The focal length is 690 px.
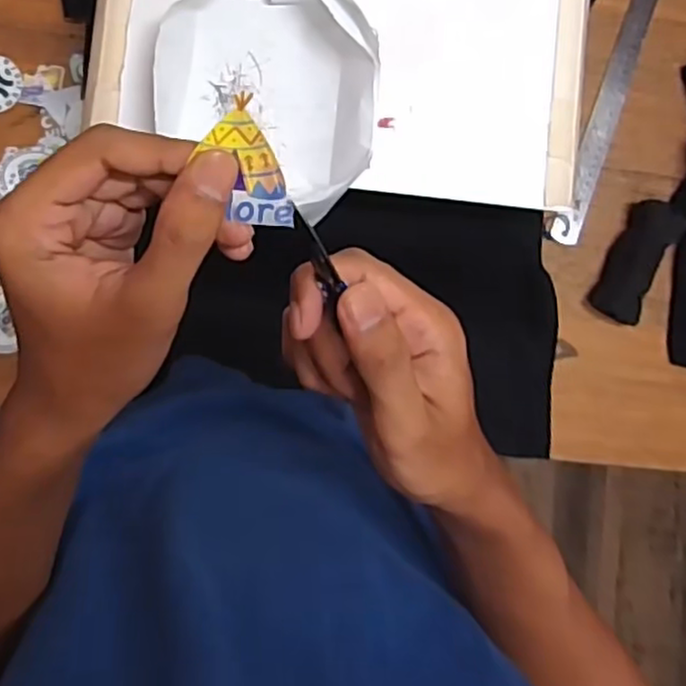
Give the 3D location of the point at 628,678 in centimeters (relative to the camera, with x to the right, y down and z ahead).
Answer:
(13.7, 15.9, 41.3)

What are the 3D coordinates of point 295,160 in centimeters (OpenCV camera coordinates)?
(-3.7, -14.4, 52.2)

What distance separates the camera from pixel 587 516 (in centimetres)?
165.6

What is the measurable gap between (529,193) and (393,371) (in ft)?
1.108

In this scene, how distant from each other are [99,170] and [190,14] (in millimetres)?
332

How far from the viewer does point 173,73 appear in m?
0.496

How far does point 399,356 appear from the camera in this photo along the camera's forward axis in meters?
0.280

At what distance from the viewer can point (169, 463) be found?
0.444 m

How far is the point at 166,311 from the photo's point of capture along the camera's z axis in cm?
24.1

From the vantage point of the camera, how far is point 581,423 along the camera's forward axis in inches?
32.24

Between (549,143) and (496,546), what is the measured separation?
338 mm

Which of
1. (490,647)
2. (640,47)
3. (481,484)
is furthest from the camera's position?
(640,47)

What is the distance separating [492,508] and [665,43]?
63.2cm

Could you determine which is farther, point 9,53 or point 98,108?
point 9,53

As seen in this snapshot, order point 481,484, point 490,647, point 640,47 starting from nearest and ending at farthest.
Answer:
point 481,484
point 490,647
point 640,47

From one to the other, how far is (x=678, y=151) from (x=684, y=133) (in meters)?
0.020

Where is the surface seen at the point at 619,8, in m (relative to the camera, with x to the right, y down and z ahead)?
(0.297, -0.364, 0.731)

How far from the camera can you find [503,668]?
1.227ft

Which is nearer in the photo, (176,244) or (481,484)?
(176,244)

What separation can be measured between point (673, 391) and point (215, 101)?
56.9 cm

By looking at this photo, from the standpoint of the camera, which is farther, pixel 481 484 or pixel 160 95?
pixel 160 95

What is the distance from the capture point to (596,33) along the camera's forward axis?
73.0cm

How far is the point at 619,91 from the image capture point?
0.740 meters
